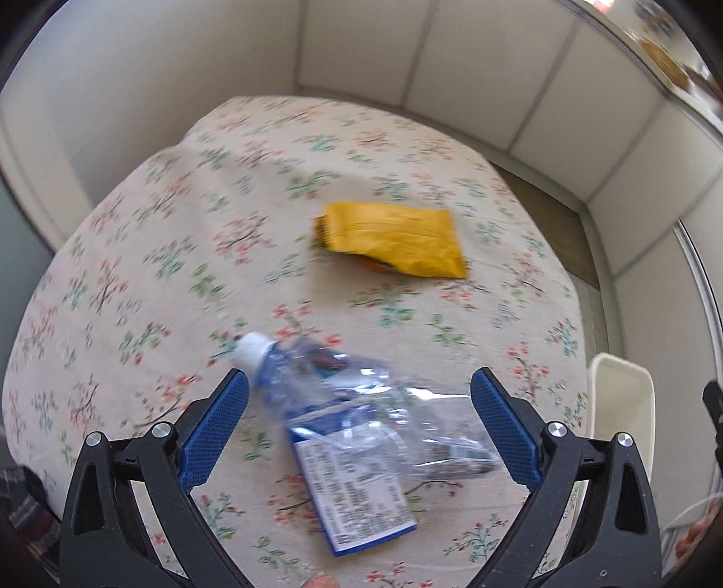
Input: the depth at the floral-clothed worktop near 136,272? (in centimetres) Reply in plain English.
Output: The range from the camera to the floral-clothed worktop near 136,272 is 19.3 centimetres.
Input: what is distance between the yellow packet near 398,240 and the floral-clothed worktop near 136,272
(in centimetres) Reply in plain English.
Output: Going straight from the yellow packet near 398,240 to the floral-clothed worktop near 136,272 covers 23.9 centimetres.
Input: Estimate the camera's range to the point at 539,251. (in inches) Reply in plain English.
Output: The distance between the lens and the point at 539,251 is 11.9 inches.
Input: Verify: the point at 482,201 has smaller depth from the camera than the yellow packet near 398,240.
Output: no
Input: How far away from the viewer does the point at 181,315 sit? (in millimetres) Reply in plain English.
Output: Measured from the camera, the point at 181,315 is 186 millimetres away.
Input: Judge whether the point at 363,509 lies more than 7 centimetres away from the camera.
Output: yes
